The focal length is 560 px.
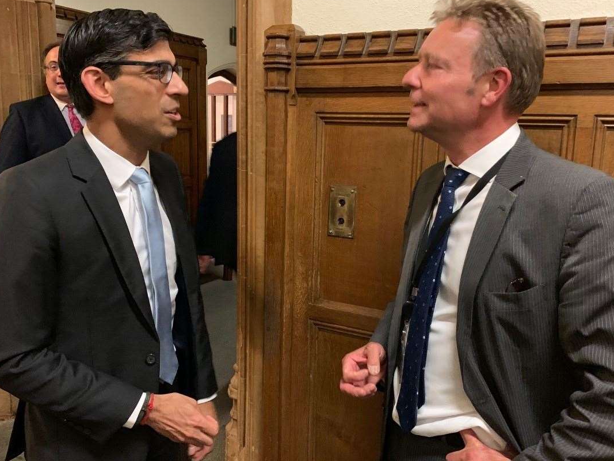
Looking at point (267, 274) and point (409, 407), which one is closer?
point (409, 407)

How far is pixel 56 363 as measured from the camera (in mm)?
1152

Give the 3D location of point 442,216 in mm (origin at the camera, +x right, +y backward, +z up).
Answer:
(299, -1221, 30)

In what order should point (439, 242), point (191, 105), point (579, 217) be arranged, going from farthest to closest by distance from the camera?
point (191, 105), point (439, 242), point (579, 217)

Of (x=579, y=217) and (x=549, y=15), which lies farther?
(x=549, y=15)

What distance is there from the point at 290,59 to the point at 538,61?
83 centimetres

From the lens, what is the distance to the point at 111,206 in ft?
4.03

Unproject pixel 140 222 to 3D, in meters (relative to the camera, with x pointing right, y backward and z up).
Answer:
(-0.40, -1.34, 0.02)

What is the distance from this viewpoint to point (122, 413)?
1180mm

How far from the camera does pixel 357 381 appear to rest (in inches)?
53.3

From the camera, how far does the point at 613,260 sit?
0.93 metres

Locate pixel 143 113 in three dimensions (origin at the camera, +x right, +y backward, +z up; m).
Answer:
(-0.38, -1.29, 0.27)

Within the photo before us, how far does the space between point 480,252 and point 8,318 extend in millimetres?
946

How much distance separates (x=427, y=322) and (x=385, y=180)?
0.59 meters

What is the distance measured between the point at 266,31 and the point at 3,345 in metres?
1.18

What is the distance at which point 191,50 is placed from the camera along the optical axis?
571cm

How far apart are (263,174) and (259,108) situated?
0.72 feet

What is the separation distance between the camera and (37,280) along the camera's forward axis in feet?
3.71

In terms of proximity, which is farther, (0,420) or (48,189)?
(0,420)

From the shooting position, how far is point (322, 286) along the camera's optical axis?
1857mm

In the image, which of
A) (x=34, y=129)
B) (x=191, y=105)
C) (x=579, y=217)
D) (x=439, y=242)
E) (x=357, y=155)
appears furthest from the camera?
(x=191, y=105)

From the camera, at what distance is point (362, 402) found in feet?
6.04

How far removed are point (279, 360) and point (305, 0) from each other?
120 cm
